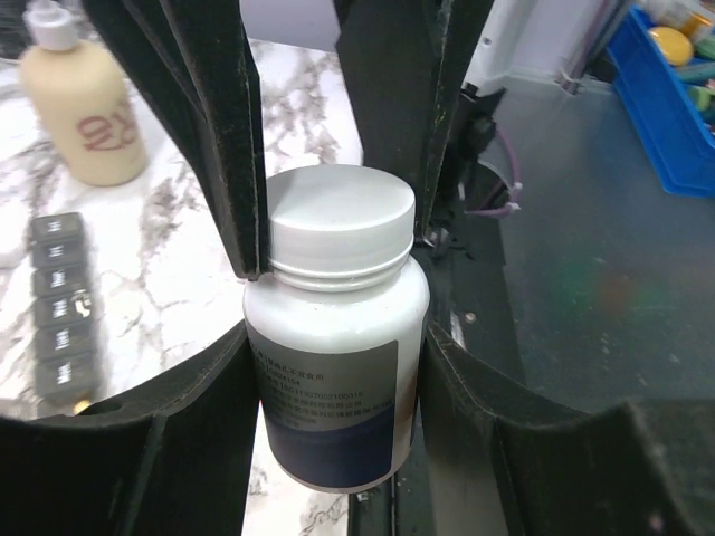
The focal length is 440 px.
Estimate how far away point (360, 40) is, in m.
0.116
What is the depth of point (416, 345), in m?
0.111
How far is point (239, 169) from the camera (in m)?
0.083
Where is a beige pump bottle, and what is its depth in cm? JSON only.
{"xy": [70, 77], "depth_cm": 35.3}
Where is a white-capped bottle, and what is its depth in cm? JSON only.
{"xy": [339, 309], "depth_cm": 9.8}
